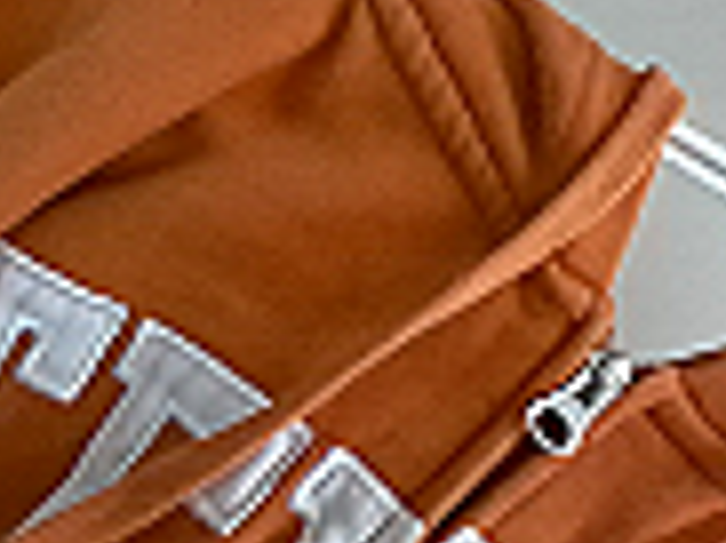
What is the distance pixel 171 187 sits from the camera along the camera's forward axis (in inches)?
6.99

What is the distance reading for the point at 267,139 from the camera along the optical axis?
178 millimetres

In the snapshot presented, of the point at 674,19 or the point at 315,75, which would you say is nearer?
the point at 315,75

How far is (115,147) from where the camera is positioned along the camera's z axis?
0.178m

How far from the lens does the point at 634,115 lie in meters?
0.160

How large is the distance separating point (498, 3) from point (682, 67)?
0.390 ft

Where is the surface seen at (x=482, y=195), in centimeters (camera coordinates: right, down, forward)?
(2.8, -1.8, 16.8)

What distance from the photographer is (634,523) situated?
0.169 metres

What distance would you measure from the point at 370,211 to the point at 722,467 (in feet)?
0.341

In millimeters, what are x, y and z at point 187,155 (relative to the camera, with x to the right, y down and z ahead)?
(-43, -29, 181)

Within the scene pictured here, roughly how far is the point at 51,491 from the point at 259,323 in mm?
67

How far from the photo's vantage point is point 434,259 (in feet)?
0.555

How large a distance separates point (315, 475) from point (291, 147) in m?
0.079

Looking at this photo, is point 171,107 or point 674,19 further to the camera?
point 674,19

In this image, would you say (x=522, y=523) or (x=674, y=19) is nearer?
(x=522, y=523)

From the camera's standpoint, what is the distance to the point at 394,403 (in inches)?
6.69

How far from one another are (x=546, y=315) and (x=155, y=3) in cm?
11.8

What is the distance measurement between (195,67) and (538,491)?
130mm

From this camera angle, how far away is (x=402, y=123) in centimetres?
17.4

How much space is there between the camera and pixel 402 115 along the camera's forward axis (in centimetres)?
17.4

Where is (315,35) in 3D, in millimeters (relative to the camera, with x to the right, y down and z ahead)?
(-11, -57, 177)
